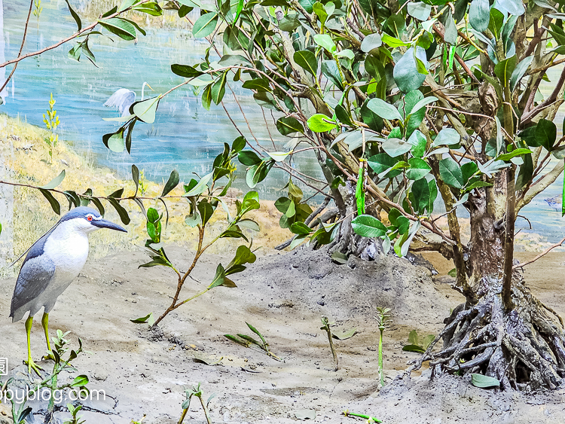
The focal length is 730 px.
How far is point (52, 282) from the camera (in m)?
2.13
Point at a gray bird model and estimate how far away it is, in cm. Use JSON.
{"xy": [54, 268], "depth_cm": 211.1}
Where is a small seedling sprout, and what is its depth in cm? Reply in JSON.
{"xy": [381, 327], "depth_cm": 205.9}
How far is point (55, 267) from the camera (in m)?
2.11
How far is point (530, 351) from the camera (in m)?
1.88
